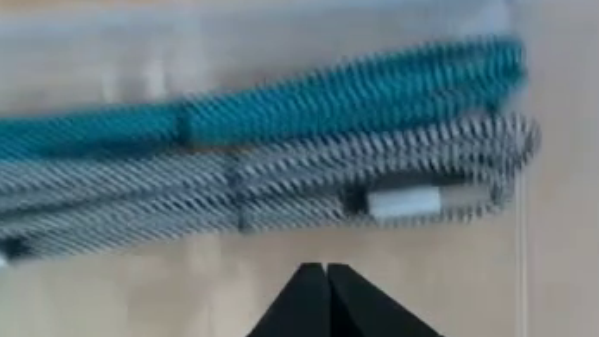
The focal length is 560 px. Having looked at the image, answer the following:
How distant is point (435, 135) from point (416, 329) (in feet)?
0.206

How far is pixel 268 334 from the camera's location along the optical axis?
74 mm

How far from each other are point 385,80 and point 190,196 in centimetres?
5.4

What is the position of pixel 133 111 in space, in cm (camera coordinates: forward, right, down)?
(13.6, -4.1, -1.4)

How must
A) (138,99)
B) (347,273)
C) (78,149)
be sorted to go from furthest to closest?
(138,99) → (78,149) → (347,273)

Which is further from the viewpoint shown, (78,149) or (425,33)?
(425,33)

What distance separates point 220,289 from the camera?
0.160 m

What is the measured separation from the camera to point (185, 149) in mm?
133

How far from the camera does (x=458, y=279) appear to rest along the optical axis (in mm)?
163

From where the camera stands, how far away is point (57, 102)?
5.95 inches

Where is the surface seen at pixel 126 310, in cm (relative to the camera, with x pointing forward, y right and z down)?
(16.0, -5.1, 4.1)

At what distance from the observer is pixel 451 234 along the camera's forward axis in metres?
0.161

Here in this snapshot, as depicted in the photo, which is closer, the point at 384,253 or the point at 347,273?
the point at 347,273

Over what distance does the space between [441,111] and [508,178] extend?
0.073 ft

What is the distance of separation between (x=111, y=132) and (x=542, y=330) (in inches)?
5.28

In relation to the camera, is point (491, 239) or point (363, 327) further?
point (491, 239)

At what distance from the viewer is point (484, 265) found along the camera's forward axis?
0.163 m

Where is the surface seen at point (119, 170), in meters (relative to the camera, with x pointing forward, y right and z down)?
(0.128, -0.042, 0.000)

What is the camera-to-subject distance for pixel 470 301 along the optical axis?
16.4cm

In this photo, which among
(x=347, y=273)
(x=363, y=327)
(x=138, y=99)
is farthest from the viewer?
(x=138, y=99)

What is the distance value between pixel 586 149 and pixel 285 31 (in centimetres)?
9.0

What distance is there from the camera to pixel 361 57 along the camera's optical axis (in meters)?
0.154

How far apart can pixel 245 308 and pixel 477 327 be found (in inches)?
2.68
